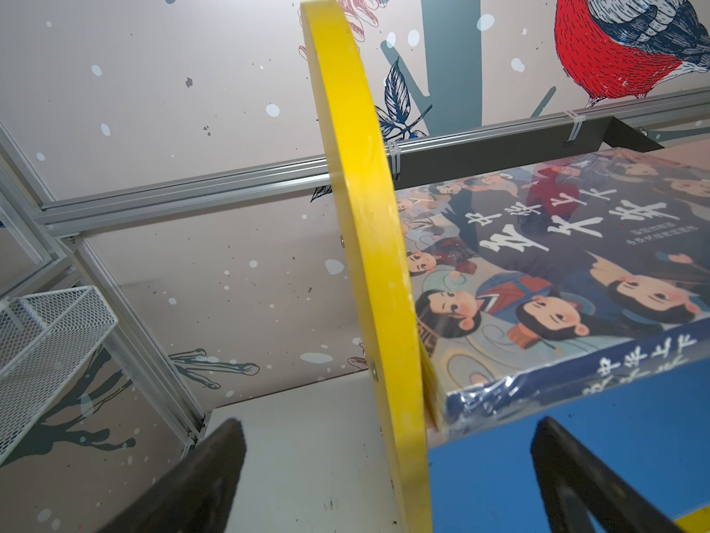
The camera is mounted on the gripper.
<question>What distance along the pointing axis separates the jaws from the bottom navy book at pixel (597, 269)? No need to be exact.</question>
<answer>Around 2 in to go.</answer>
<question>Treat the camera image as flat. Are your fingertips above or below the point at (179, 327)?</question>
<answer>The fingertips appear below the point at (179, 327) in the camera image.</answer>
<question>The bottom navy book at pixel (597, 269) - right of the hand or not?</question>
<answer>yes</answer>
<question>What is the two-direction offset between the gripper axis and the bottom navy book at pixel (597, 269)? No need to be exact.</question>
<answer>Move the gripper 4 in to the right and 1 in up.</answer>
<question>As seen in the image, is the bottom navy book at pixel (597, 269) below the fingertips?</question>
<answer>No.</answer>
